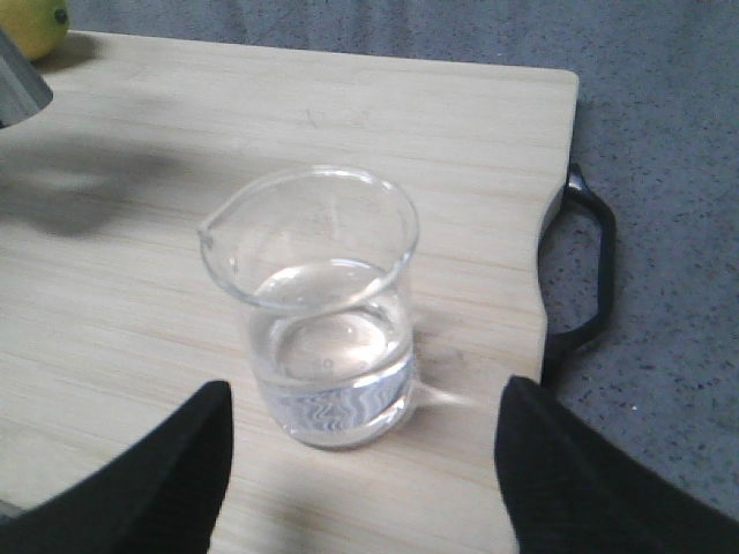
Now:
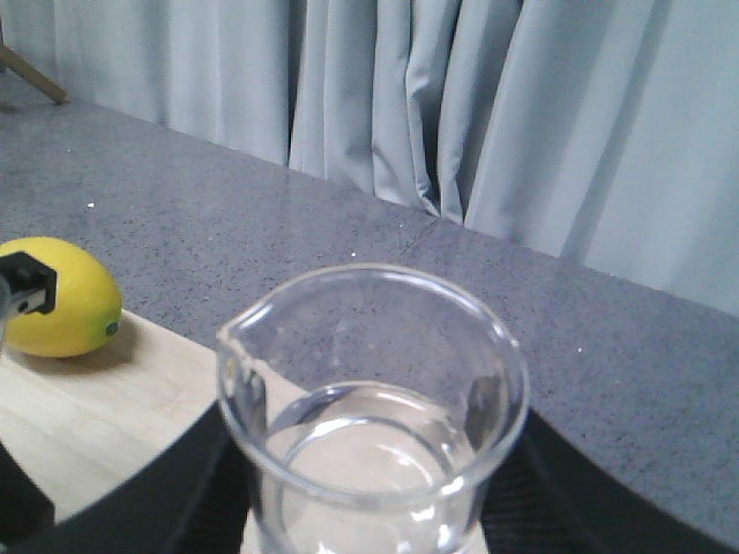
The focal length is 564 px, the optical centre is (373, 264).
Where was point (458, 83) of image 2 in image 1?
out of view
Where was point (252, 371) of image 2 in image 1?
moved
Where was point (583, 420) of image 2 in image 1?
[541, 28]
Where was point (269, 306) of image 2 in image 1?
moved
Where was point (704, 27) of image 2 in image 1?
out of view
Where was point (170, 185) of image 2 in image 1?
out of view
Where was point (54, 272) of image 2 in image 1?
out of view
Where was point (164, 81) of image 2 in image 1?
out of view
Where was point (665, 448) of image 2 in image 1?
[622, 29]
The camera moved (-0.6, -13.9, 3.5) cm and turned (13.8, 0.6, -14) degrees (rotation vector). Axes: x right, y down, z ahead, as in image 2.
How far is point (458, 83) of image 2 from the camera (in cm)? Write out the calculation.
Match in image 1: out of view, so can't triangulate
Depth by eye ≈ 54.9 cm
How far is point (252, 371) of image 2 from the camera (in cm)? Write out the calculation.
Match in image 1: it moved, so can't triangulate
Depth by eye ≈ 10.2 cm
